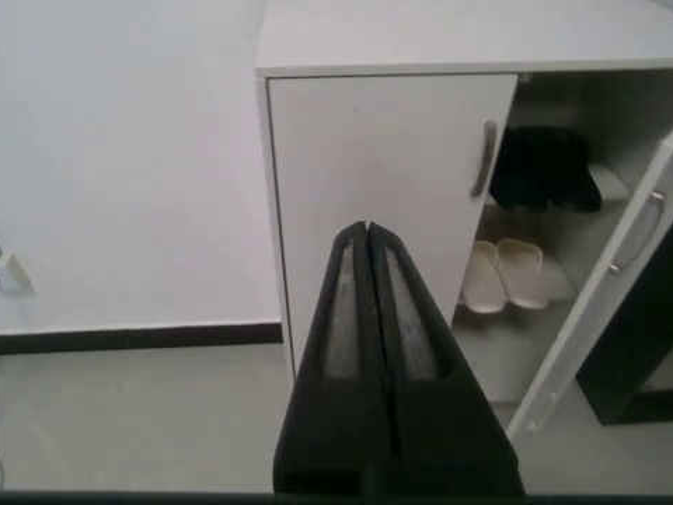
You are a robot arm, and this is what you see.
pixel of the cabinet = (x=498, y=41)
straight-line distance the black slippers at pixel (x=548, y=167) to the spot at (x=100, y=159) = 0.616 metres
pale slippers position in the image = (x=508, y=274)
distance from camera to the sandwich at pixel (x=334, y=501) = no sandwich in this image
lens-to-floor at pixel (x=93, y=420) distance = 0.844 metres
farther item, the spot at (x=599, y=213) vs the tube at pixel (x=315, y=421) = not in the image
